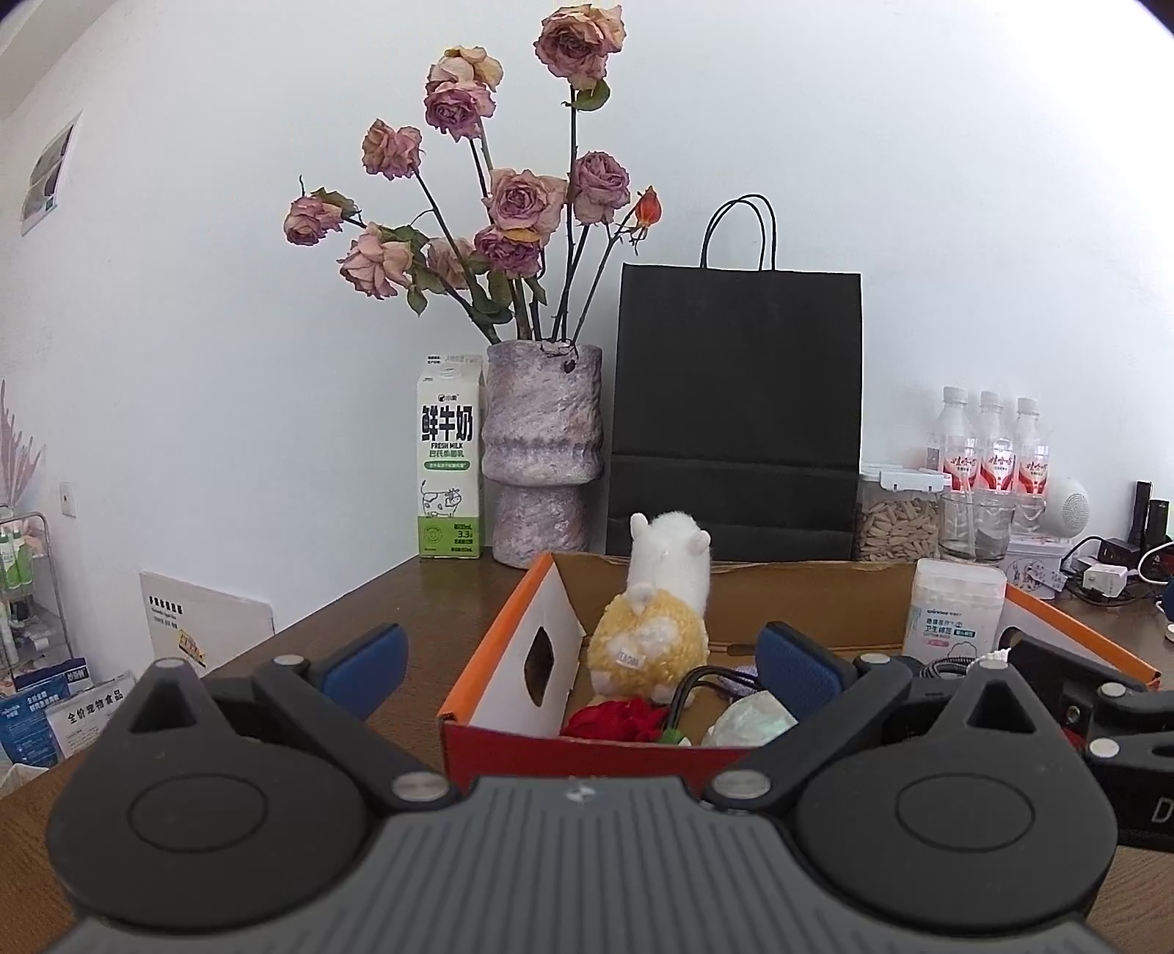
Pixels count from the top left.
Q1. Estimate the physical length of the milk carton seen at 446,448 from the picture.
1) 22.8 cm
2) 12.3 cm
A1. 1

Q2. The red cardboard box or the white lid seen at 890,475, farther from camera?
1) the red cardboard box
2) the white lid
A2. 2

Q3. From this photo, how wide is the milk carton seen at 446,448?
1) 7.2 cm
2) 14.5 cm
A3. 1

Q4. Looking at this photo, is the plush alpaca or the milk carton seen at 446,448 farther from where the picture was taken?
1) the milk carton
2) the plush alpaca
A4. 1

